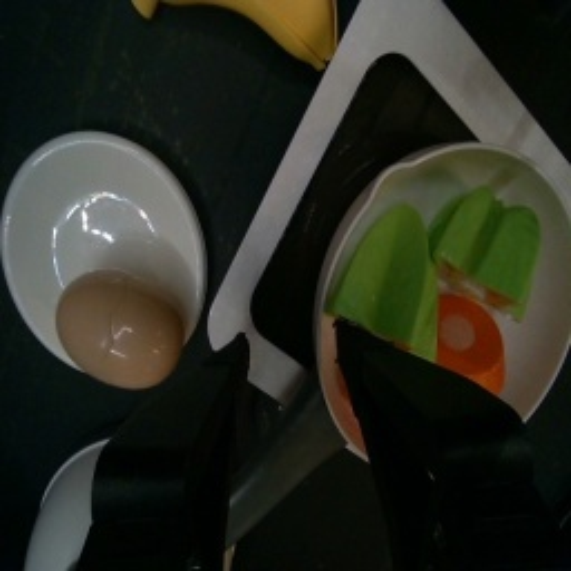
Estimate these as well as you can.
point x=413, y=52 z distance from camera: 15.1 cm.
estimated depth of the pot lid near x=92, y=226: 18.3 cm.
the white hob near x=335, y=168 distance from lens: 16.9 cm.
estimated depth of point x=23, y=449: 23.1 cm.
